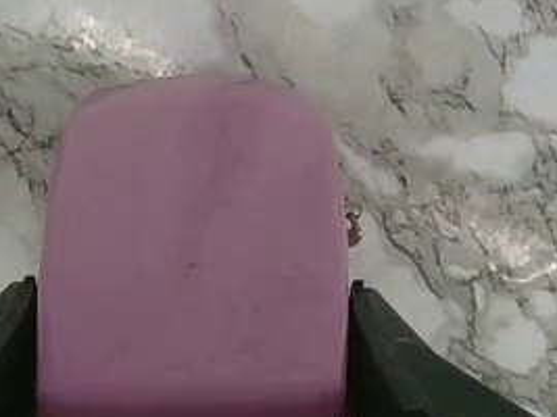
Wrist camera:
Operator: From this vantage point, how far off is the spot at pixel (412, 413)? [centimetres]
Robot: About 9 cm
Operator: Answer this for the image: the spot at pixel (180, 205) closer to the camera than the spot at pixel (397, 74)? Yes or no?
Robot: Yes
Operator: Now find how far the spot at pixel (495, 67) is from the spot at pixel (322, 230). [centimetres]
Robot: About 19 cm
Operator: Range to the spot at pixel (322, 230)? [centimetres]
Robot: About 12 cm
Operator: Could you estimate how far the spot at pixel (495, 67) is from the camera? [centimetres]
Robot: About 30 cm
